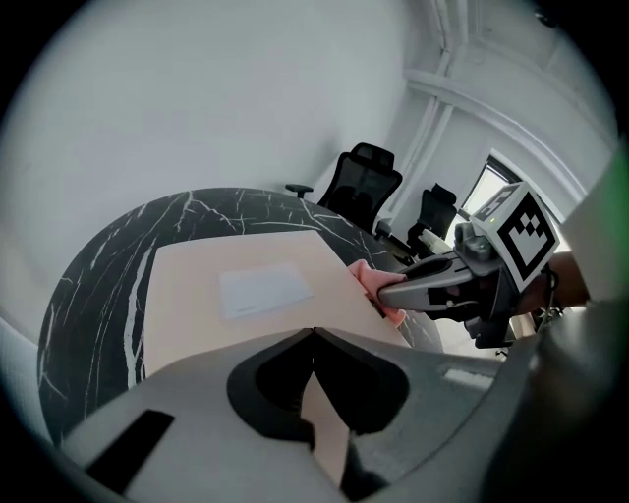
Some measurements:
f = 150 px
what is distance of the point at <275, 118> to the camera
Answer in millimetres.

599

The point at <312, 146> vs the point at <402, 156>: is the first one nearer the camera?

Yes.

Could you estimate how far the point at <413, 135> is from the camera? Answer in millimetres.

1298

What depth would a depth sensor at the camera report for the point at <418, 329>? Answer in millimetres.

225

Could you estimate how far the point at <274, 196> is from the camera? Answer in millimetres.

473

